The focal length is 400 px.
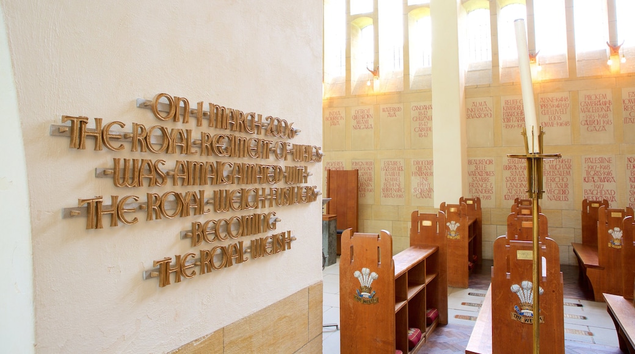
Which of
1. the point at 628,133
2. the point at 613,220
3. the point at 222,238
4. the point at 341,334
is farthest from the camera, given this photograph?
the point at 628,133

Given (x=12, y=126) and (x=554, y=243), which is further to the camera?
(x=554, y=243)

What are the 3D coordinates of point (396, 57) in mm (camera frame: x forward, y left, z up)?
(10812, -2153, 3251)

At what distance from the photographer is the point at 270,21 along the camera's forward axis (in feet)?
8.00

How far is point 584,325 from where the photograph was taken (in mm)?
4688

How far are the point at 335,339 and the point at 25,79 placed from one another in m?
3.92

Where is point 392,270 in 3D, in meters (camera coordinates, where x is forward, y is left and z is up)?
(3.31, -0.62, -0.78)

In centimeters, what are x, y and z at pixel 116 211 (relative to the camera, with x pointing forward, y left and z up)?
(153, 77, -13)

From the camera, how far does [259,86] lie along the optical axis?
91.8 inches

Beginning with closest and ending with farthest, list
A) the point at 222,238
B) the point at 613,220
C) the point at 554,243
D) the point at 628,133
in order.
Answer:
1. the point at 222,238
2. the point at 554,243
3. the point at 613,220
4. the point at 628,133

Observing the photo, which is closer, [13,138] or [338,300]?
[13,138]

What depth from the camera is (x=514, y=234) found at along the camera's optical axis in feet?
15.9

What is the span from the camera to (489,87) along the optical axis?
9148 millimetres

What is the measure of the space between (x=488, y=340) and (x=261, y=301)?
1.88m

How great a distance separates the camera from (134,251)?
162 centimetres

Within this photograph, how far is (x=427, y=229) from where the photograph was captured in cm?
500

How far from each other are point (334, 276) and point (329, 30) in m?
7.21

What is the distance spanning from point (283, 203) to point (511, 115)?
26.3 ft

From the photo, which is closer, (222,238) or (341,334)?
(222,238)

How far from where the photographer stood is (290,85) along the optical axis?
8.64ft

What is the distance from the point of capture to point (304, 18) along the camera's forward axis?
2.80 meters

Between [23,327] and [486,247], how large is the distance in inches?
359

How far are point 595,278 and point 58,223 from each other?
21.0ft
